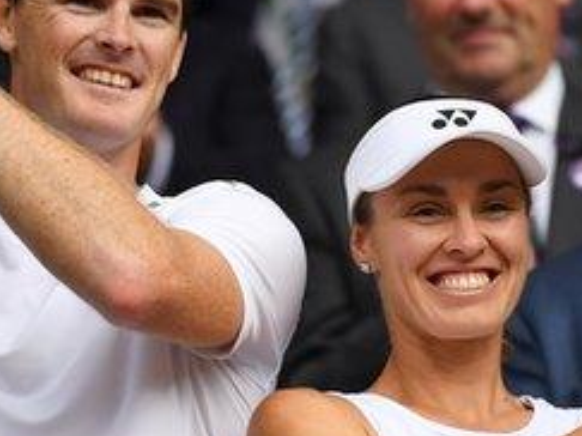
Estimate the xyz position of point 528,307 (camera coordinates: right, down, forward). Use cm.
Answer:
(46, 17, 1292)

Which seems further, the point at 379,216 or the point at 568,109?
the point at 568,109

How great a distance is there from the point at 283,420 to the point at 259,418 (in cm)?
12

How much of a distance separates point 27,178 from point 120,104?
86 cm

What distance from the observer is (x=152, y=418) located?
423 inches

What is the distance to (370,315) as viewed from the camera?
1350cm

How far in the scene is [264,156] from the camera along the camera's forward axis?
15.0 meters

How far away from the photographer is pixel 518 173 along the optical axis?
1099cm

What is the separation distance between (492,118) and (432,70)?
14.1 feet

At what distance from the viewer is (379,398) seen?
35.4 ft

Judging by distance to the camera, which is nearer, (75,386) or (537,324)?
(75,386)

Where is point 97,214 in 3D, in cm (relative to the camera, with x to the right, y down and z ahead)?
(-30, -1, 1025)

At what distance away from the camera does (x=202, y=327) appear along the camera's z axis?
1051 centimetres

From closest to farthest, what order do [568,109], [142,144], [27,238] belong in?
[27,238] < [142,144] < [568,109]

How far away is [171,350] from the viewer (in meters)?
10.9

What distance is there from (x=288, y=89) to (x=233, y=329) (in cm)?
787

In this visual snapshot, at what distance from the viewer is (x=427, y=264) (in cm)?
1083

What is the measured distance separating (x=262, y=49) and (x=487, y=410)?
696 cm

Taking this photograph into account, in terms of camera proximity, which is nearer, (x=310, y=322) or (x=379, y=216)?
(x=379, y=216)

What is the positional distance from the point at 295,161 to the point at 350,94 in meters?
1.96

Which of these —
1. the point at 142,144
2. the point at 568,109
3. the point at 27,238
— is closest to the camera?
the point at 27,238

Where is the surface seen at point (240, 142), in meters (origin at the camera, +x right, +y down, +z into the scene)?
(-0.13, -0.19, 16.64)

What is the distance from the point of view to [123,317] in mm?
10274
